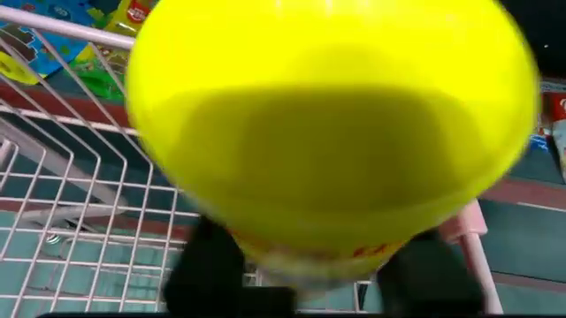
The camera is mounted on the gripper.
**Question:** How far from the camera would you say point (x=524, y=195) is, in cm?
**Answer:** Approximately 43.8 cm.

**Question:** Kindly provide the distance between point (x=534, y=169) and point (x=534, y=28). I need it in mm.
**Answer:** Straight line: 271 mm.

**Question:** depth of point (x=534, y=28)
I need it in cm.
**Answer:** Roughly 52.1 cm.

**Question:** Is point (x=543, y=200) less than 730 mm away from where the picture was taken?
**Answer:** Yes

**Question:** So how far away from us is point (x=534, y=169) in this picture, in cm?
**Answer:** 43.9 cm.

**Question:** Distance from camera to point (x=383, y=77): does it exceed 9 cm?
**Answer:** No

